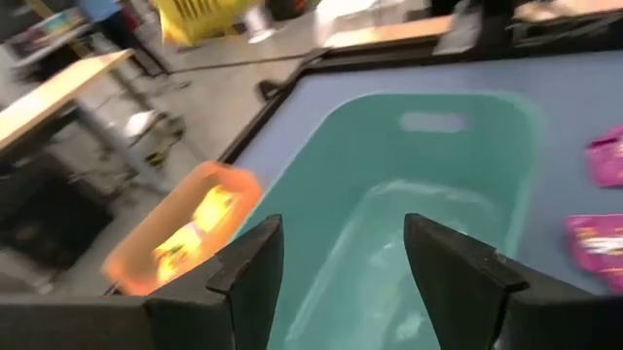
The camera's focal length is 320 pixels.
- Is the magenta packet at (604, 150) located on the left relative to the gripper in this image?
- no
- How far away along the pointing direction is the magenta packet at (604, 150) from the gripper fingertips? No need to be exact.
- 202 mm
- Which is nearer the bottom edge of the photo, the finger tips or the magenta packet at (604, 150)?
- the finger tips
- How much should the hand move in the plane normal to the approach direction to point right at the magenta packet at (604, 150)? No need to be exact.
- 275 mm to the right, then 24 mm down
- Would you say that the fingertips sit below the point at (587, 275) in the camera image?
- no
